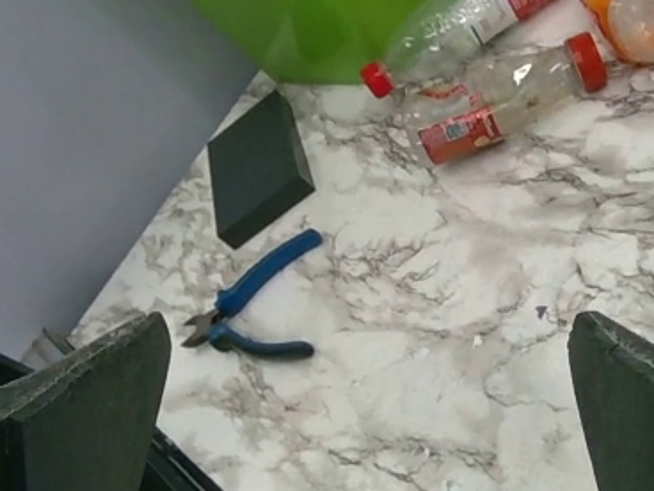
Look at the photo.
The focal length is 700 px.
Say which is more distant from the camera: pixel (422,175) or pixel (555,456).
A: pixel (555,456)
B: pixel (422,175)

B

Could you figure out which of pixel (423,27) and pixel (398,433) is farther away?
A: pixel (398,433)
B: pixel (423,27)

B

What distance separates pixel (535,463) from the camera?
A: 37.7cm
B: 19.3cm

A

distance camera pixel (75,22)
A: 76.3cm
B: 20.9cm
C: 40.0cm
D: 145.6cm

A

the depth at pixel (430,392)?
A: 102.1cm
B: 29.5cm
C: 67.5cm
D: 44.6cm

D

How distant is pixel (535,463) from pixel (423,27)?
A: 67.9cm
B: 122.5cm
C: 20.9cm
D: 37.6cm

D

